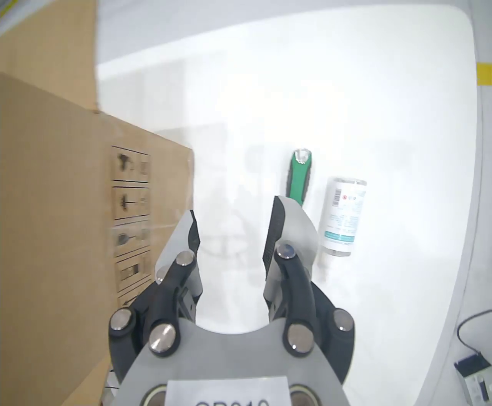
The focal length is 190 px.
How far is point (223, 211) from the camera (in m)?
0.31
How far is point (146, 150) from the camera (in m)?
0.21
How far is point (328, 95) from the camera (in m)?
0.24
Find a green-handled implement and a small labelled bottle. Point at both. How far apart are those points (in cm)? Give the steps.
Green-handled implement: pixel (300, 181), depth: about 23.8 cm
Small labelled bottle: pixel (344, 216), depth: about 22.0 cm
Offset across the image: about 6.5 cm
Depth offset = 23.8 - 22.0 = 1.8 cm
Straight-line distance = sqrt(offset across the image^2 + depth offset^2) = sqrt(6.5^2 + 1.8^2) = 6.7 cm
